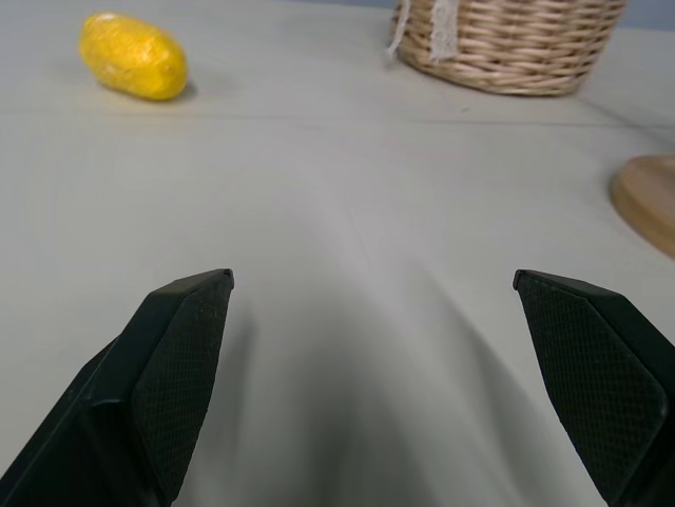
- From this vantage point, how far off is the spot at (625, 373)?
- Approximately 6.3 cm.
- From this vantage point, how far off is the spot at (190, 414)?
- Approximately 7.4 cm.
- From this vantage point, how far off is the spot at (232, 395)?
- Approximately 12.2 cm.
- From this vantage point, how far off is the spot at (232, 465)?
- Approximately 10.7 cm.
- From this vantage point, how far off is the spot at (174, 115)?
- Approximately 26.1 cm.
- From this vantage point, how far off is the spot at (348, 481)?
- Approximately 10.8 cm.
